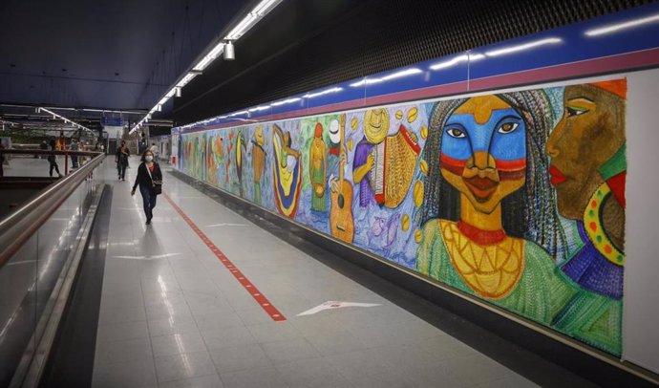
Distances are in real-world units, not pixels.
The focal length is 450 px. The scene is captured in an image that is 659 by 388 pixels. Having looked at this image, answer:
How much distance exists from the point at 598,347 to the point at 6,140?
82.2ft

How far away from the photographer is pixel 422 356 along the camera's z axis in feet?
11.7

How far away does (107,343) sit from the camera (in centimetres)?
366

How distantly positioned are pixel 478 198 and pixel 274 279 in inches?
107

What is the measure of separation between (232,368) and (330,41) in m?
5.46

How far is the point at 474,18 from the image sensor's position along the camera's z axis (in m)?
4.37

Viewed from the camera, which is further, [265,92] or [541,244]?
[265,92]

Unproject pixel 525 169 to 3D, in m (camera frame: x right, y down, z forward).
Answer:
(1.57, -0.19, 3.63)

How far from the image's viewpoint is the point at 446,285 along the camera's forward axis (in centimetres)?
456

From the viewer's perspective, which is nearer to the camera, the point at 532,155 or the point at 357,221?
the point at 532,155

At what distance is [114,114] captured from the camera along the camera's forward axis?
41.8 metres

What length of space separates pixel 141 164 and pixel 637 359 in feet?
27.6

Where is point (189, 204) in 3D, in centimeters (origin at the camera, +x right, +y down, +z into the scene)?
(-373, 29, 1212)

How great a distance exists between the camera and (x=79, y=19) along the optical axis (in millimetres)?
9992

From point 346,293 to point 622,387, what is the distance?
2.78 m

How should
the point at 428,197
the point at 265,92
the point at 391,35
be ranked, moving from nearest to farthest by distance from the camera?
the point at 428,197
the point at 391,35
the point at 265,92

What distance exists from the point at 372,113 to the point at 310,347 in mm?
3153

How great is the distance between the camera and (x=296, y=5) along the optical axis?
7.85m

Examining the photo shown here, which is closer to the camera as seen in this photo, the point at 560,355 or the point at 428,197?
the point at 560,355

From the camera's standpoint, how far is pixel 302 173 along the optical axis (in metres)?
8.02

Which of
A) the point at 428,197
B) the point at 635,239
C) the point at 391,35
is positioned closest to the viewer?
the point at 635,239

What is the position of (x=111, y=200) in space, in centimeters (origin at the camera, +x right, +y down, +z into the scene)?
(-603, 17, 1257)

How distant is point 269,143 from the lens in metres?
9.66
